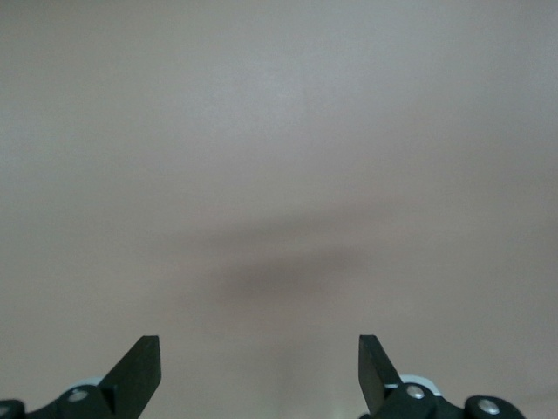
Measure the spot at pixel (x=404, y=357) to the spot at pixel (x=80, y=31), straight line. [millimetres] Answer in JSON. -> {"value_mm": 775}
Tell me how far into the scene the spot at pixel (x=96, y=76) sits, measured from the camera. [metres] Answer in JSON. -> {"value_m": 0.526}
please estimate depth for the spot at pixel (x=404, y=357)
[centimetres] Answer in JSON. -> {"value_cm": 62.7}
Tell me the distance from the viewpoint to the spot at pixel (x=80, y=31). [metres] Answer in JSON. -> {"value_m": 0.514}
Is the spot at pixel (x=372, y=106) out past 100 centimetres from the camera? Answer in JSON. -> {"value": false}
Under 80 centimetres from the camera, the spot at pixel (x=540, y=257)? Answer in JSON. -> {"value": true}
